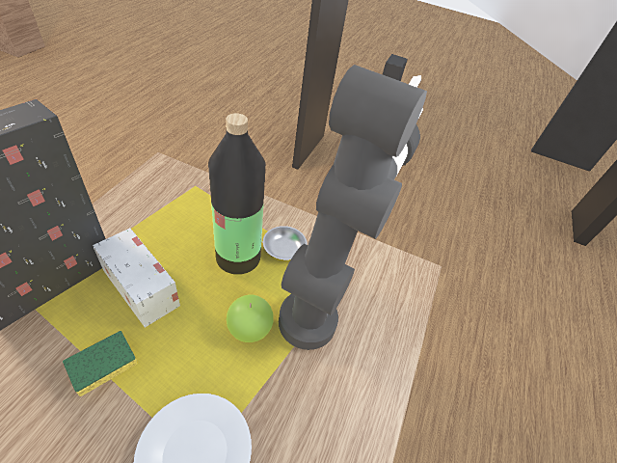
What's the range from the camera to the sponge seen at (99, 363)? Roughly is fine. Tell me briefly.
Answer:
Roughly 23 inches.
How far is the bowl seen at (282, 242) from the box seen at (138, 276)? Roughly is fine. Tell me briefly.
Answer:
Just about 11 inches.
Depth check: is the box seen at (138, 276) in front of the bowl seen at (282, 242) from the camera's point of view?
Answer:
yes
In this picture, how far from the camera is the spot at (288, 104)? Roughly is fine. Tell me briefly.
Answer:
96 inches, roughly.
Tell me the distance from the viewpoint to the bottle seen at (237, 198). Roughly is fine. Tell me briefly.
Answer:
The camera is 24 inches from the bottle seen at (237, 198).
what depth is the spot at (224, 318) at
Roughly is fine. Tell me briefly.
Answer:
About 27 inches from the camera.
